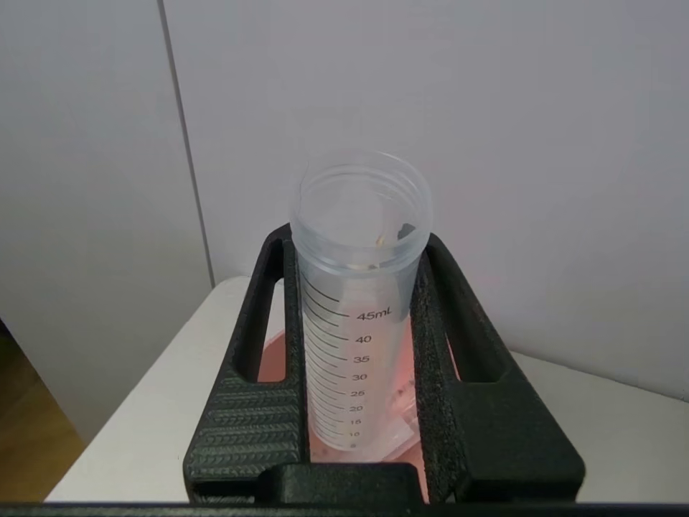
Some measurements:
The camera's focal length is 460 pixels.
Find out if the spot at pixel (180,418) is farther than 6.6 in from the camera yes
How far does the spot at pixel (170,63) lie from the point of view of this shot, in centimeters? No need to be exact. approx. 31 cm
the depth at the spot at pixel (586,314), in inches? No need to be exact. approx. 13 in
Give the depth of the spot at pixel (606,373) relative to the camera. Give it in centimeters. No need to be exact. approx. 36 cm
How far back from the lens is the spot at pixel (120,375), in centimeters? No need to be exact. approx. 66 cm
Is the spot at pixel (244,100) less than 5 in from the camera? no
